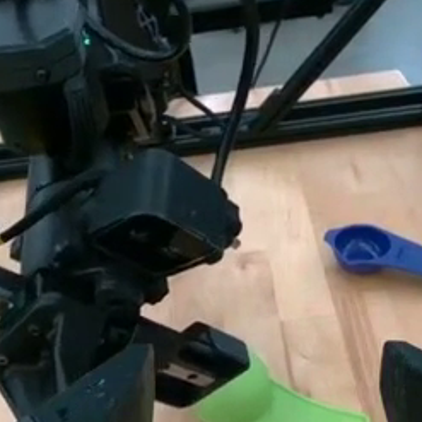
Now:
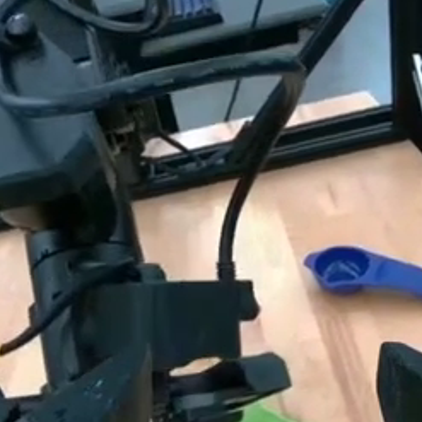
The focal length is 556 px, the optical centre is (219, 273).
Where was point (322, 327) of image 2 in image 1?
[337, 304]
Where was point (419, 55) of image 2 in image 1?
out of view
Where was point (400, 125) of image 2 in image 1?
out of view
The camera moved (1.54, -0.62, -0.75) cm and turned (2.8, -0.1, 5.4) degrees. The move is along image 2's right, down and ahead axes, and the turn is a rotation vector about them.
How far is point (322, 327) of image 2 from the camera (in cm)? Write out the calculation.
In image 1: (337, 304)
Lens distortion: small
With the camera's turn undone = (337, 304) rotated by (-2.8, 0.1, -5.4) degrees = (342, 320)
Parallax in x = 342 - 322 = 20 px
Pixels from centre = 342 - 219 = 123 px
Depth = (focal length * move right - pixels from centre * move ahead) / parallax = (556 * 1.54 - 123 * (-0.75)) / 20 = (856.24 - (-92.25)) / 20 = 948.49 / 20 = 47.4 cm
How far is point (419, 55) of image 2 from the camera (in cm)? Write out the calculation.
In image 1: out of view, so can't triangulate
Depth ~ 61.6 cm
